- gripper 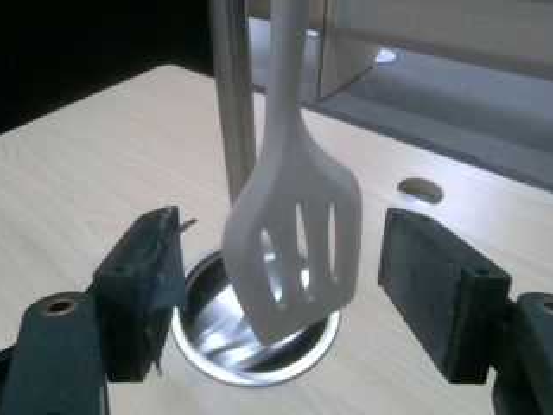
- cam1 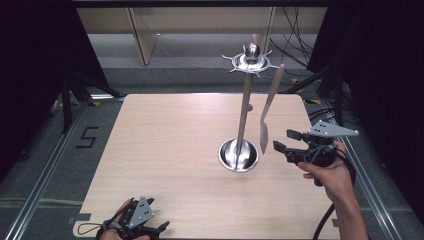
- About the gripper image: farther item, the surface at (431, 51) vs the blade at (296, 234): the surface at (431, 51)
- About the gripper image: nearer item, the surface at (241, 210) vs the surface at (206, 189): the surface at (241, 210)
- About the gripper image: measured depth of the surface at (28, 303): 33 cm
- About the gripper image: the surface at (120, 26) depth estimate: 87 cm
